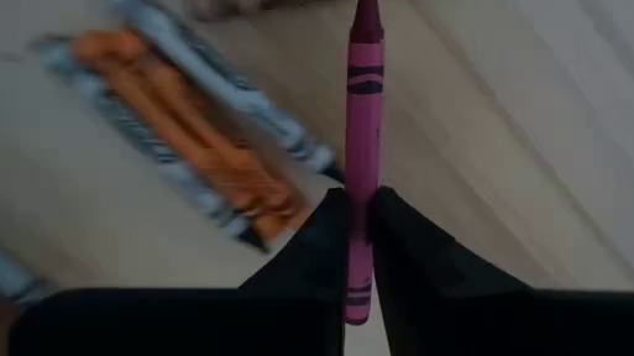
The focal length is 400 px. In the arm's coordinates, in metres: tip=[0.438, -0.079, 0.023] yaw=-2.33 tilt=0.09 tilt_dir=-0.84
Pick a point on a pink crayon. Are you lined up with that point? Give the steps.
Pink crayon: pixel (367, 35)
Spot straight below the gripper: (354, 179)
Error right in the picture ≈ -0.001 m
Error up in the picture ≈ 0.045 m
Picture right, in the arm's axes = (cos(yaw), sin(yaw)) = (cos(-2.33), sin(-2.33)) = (-0.688, -0.725)
Picture up, in the arm's axes = (-sin(yaw), cos(yaw)) = (0.725, -0.688)
Move = error right × picture right + error up × picture up = -0.001 × (-0.688, -0.725) + 0.045 × (0.725, -0.688) = (0.033, -0.030) m
New position = tip + move = (0.438, -0.079) + (0.033, -0.030) = (0.471, -0.109) m
Length of the move = √(0.033² + (-0.030)²) = 0.045 m
Lined up (within 0.02 m)? 0.045 ≥ 0.02, so no
